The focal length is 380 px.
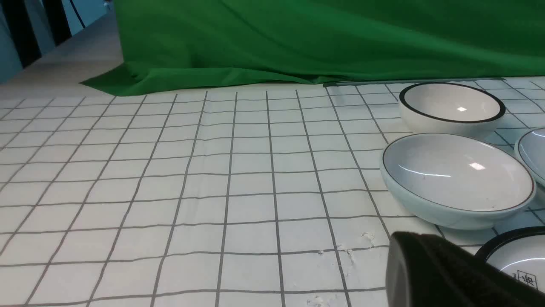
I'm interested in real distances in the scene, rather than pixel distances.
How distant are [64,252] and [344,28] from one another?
487mm

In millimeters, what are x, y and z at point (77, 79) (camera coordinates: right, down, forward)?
(-333, -134, 657)

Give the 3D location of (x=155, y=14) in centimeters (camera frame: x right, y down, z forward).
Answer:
(-18.1, -22.0, 59.1)

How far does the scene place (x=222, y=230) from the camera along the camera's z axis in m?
0.341

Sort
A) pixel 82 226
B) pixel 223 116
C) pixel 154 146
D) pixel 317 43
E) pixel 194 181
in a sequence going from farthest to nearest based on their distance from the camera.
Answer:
pixel 317 43 > pixel 223 116 > pixel 154 146 > pixel 194 181 > pixel 82 226

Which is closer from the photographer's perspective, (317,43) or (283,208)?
(283,208)

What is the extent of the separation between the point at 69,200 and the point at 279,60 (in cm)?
37.9

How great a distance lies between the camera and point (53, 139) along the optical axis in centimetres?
48.5

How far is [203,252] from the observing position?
0.319 metres

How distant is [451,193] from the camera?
0.380 metres

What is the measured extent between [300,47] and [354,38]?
84 millimetres

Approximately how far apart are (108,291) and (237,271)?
96mm

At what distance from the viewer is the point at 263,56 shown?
2.039 feet

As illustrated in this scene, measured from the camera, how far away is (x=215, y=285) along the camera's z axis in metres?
0.290

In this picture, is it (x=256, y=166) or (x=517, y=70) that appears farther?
(x=517, y=70)

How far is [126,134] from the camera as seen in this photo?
49.2cm

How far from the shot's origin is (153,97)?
0.590 meters

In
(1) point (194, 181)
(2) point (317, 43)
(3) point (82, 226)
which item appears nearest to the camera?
(3) point (82, 226)

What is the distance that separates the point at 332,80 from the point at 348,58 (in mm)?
43

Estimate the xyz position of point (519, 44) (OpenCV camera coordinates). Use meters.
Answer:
(0.398, -0.184, 0.626)

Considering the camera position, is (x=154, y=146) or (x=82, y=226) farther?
(x=154, y=146)

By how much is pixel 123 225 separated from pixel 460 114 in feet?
1.309

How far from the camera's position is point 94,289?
11.40 inches
